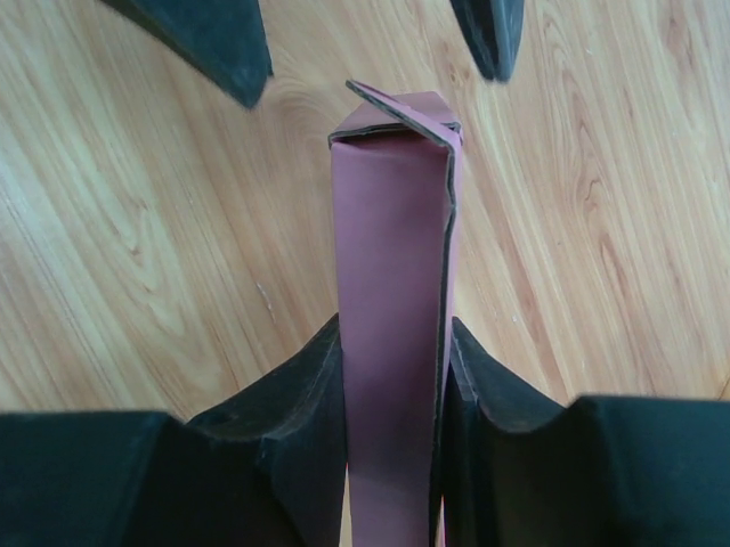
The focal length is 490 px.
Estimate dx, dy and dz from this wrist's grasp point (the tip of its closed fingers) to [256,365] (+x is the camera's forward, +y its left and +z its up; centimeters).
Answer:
(5.7, 4.8, -2.1)

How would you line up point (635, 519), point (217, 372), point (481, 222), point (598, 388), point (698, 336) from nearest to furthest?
1. point (635, 519)
2. point (217, 372)
3. point (481, 222)
4. point (598, 388)
5. point (698, 336)

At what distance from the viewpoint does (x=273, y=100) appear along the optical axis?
216mm

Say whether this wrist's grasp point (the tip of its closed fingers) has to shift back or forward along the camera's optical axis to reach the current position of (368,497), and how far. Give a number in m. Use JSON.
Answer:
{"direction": "back", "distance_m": 0.031}

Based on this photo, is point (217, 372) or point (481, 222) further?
point (481, 222)

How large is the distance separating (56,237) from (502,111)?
9.41 inches

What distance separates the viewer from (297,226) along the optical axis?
219 millimetres

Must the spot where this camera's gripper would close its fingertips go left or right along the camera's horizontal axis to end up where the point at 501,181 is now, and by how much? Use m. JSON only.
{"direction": "right", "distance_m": 0.079}

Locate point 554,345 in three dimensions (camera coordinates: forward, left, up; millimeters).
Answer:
(308, -122, -47)

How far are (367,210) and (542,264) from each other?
0.776ft

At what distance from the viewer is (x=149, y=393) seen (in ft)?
0.610

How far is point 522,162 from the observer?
0.978ft

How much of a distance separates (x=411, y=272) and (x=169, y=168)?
0.133 m

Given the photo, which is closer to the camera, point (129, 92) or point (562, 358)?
point (129, 92)

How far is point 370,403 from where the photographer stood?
10.9 centimetres

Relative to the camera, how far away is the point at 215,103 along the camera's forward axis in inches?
7.98

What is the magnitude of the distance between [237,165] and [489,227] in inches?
5.79

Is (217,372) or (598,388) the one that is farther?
(598,388)

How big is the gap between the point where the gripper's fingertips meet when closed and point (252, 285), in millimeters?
78

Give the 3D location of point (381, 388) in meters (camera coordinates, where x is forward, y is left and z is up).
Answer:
(0.107, -0.004, -0.025)

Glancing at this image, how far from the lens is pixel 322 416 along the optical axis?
85 mm

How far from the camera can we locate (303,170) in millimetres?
222

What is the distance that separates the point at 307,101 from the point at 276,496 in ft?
0.651

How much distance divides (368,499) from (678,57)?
0.470m

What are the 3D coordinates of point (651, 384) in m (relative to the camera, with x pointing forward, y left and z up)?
(0.366, -0.223, -0.086)

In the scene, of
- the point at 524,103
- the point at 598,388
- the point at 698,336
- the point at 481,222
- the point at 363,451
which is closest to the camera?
the point at 363,451

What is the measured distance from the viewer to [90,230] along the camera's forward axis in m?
0.178
